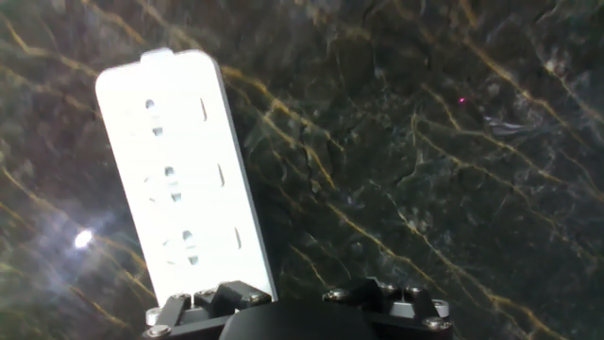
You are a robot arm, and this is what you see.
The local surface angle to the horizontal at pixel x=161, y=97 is 0 degrees.
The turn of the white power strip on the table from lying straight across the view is 77 degrees.
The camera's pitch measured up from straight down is 9 degrees.
